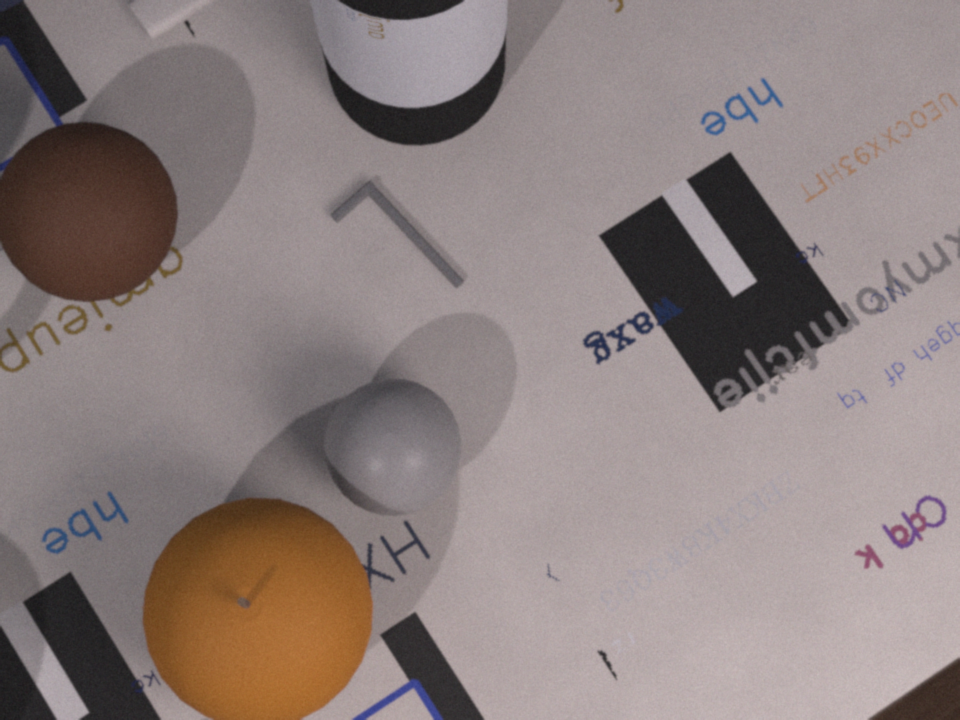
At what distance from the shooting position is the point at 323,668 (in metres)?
0.576

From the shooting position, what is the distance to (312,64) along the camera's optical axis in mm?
666

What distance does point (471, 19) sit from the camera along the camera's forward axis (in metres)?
0.566

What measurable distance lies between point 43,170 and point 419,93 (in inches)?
4.59

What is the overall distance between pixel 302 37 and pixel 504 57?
0.071 metres

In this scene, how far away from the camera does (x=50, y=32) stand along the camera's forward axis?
0.669 meters

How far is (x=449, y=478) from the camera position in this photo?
612 mm

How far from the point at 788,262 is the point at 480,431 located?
0.116 metres

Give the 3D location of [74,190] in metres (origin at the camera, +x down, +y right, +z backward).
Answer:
(-0.051, -0.122, -0.599)

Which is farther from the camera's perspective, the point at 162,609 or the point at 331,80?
the point at 331,80

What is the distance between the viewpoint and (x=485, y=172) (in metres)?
0.659

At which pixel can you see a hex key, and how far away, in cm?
(401, 224), 65.2 cm

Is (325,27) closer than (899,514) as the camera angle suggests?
Yes

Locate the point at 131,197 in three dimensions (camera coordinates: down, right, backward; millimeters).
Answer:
(-50, -106, -605)

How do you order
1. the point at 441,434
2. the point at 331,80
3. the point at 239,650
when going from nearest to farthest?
the point at 239,650
the point at 441,434
the point at 331,80

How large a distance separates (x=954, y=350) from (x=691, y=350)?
86mm

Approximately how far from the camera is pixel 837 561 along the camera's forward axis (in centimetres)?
63.3

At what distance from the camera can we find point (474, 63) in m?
0.604
